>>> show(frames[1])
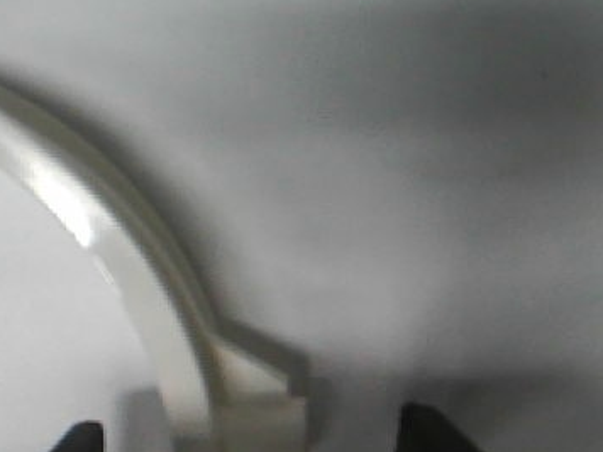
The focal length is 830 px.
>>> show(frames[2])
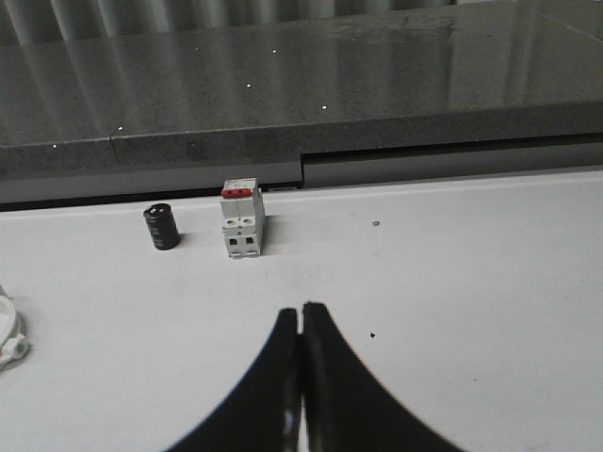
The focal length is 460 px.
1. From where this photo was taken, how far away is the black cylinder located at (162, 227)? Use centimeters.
51.5 cm
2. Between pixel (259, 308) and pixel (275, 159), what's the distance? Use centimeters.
21.8 cm
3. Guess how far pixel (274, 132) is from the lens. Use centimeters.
54.8 cm
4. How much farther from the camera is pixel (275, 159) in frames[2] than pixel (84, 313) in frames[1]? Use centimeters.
45.9 cm
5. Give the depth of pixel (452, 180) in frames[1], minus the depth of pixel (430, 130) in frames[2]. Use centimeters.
-42.3 cm
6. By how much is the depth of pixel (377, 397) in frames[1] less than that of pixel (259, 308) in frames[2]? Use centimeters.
31.6 cm
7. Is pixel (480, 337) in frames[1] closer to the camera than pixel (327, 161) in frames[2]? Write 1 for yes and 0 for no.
1
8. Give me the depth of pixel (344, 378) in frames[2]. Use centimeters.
7.9 cm
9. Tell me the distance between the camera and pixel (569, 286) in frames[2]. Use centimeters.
42.6 cm
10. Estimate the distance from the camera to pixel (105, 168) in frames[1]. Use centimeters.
11.5 cm
